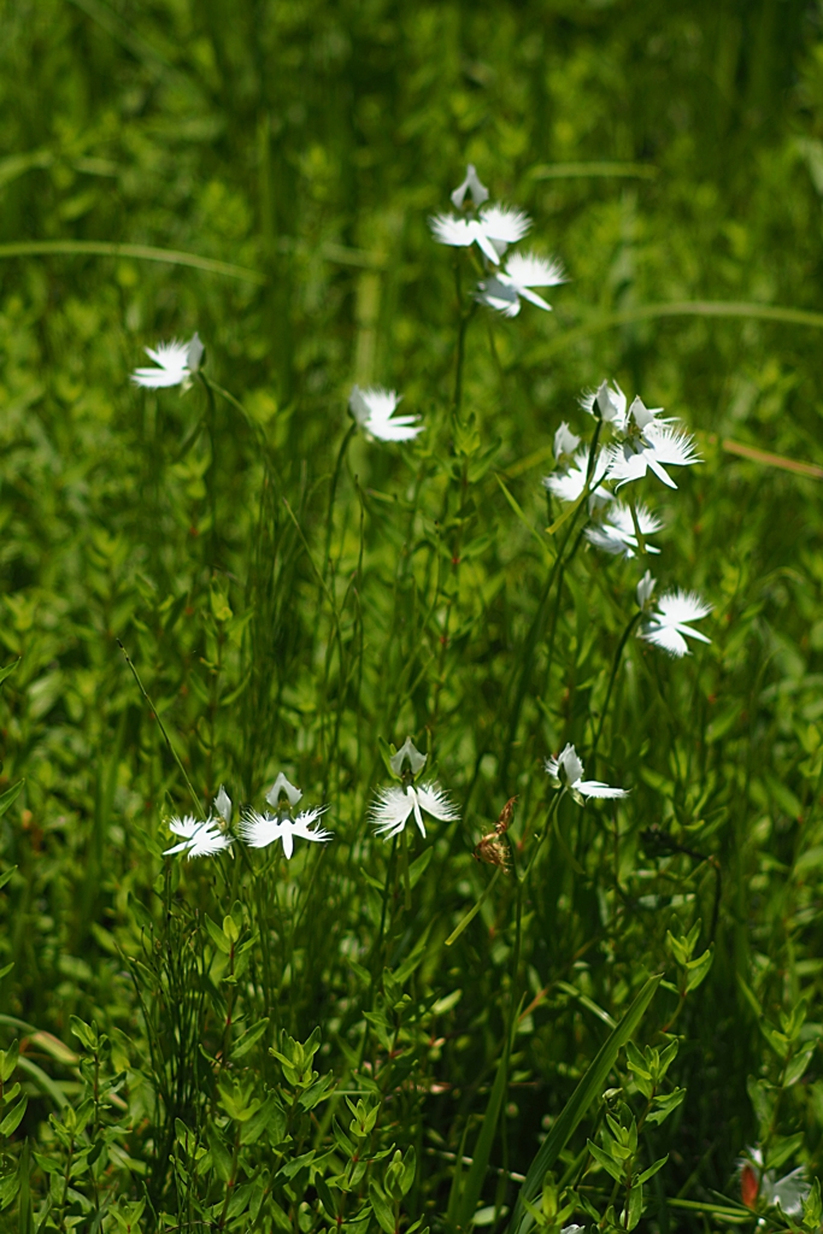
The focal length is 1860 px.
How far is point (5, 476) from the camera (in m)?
0.918
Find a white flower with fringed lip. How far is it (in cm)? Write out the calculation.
Pixel: (409, 795)
Opposite edges: (399, 834), (410, 736)
Apparent size = sqrt((410 - 399)**2 + (834 - 736)**2) = 99 px
Real size ~ 3.2 cm
Distance = focal length * real size / apparent size = 1860 * 3.2 / 99 = 60.1 cm
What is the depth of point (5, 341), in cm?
94.0
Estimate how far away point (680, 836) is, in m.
0.704
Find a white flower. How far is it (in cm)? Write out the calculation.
Pixel: (482, 229)
Opposite edges: (431, 231), (528, 228)
Apparent size = sqrt((528 - 431)**2 + (231 - 228)**2) = 97 px
Real size ~ 3.6 cm
Distance = focal length * real size / apparent size = 1860 * 3.6 / 97 = 69.0 cm
